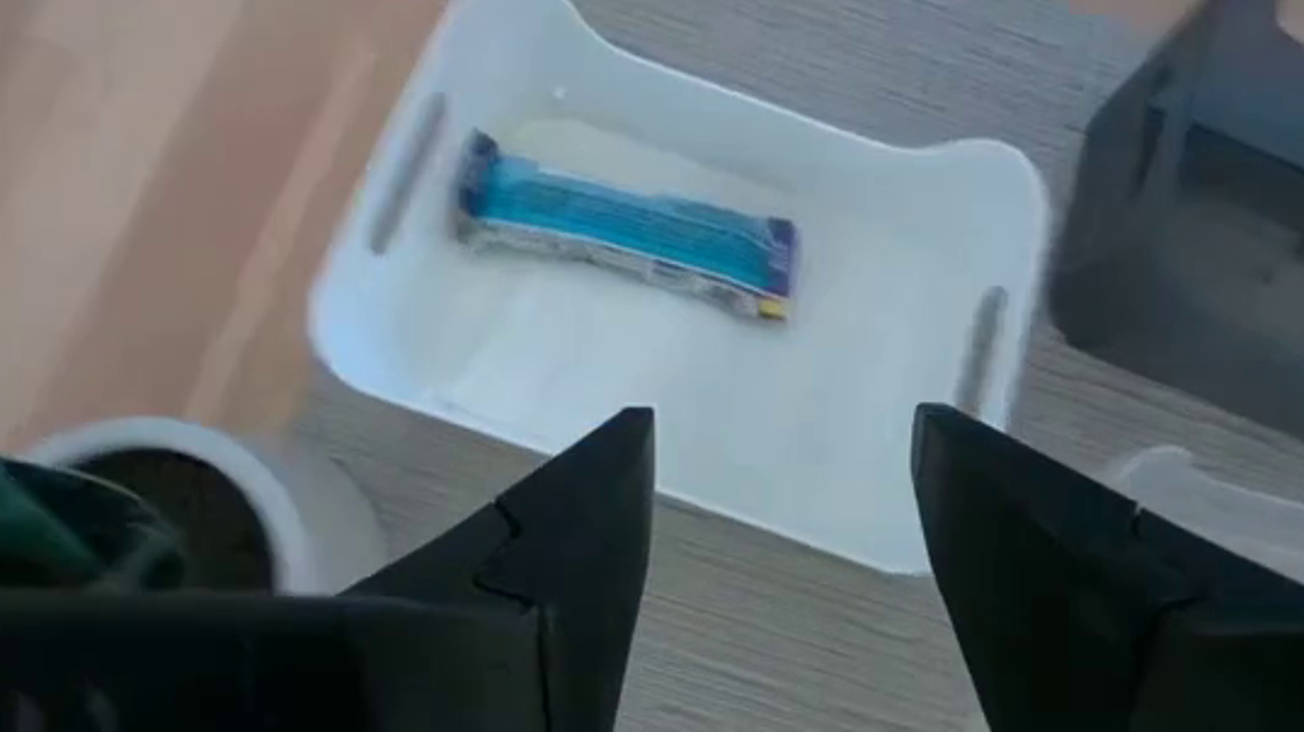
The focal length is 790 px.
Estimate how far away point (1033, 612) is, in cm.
7.2
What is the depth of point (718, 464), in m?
0.291
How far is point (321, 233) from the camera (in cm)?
30.1
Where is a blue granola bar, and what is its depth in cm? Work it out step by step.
Pixel: (628, 241)
Edge pixels: (459, 183), (791, 274)
Apparent span = sqrt((791 - 459)^2 + (274 - 183)^2) = 344 px
Actual span ≈ 12.9 cm
Distance = focal length * actual span / apparent span = 790 * 12.9 / 344 = 29.6 cm
